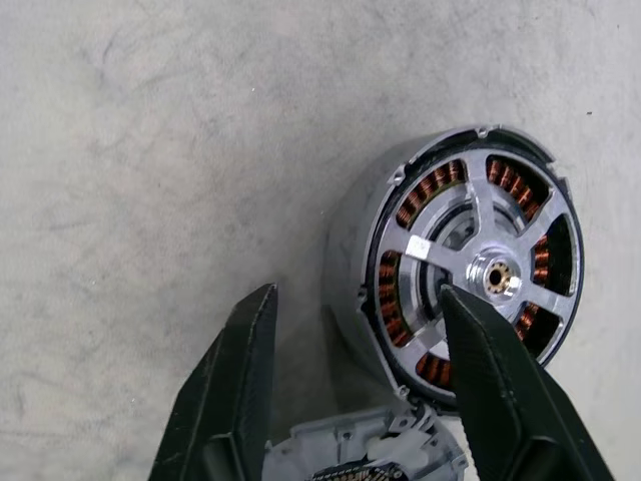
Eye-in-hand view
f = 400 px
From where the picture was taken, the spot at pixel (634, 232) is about 191 millimetres away.
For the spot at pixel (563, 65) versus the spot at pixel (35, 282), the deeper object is the spot at pixel (563, 65).
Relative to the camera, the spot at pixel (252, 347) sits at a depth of 74 millimetres.
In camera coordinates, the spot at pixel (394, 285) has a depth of 106 millimetres.
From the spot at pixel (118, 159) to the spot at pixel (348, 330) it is 75 millimetres.
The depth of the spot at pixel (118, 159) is 97 millimetres.
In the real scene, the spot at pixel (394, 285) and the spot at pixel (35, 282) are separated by 88 millimetres, point to point.
